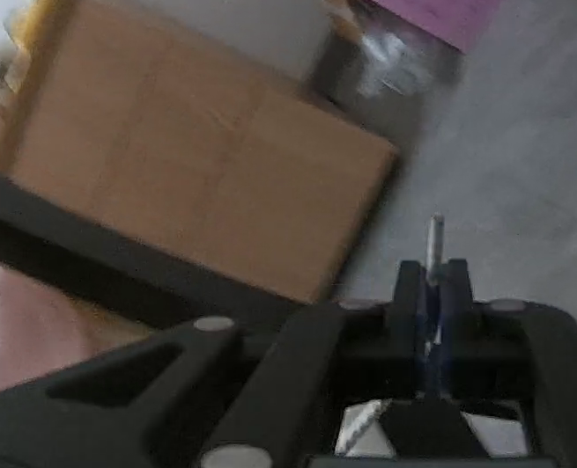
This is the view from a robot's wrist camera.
the surface at <45, 133> depth from viewpoint ... 0.86 m
nearest pick (the surface at <497, 392>, the surface at <539, 31>) ... The surface at <497, 392>
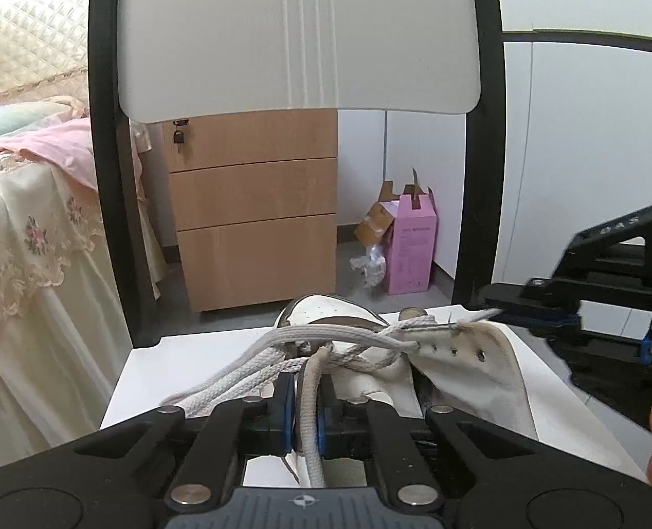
the surface at <386, 68> depth from viewpoint ... 0.28 m
nearest pick (the surface at <511, 114>, the surface at <325, 274>) ... The surface at <511, 114>
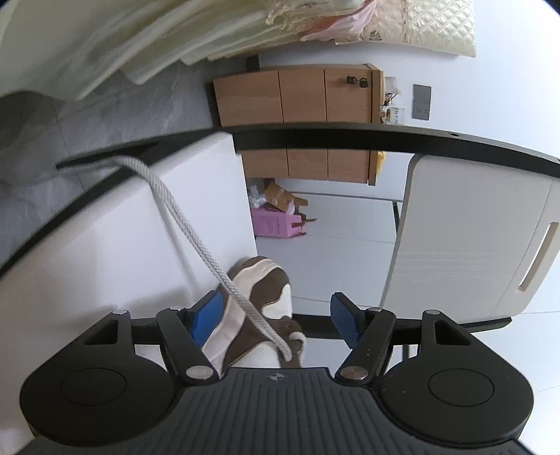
the surface at <278, 380> depth from viewpoint ... 0.06 m
nearest pick (the surface at <350, 27>, the surface at <375, 111>) ... The surface at <350, 27>
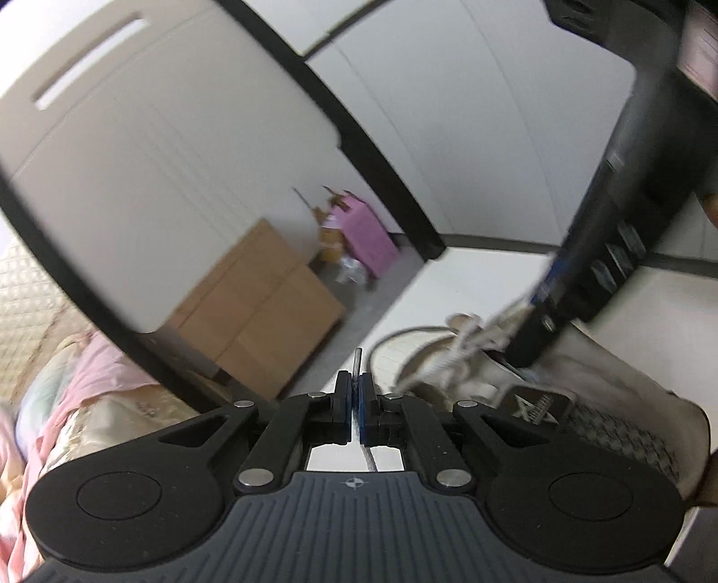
the surface at <191, 135> depth from viewpoint ... 0.24 m
nearest pick (the surface at <462, 531>, the surface at <195, 38>) ... The surface at <462, 531>
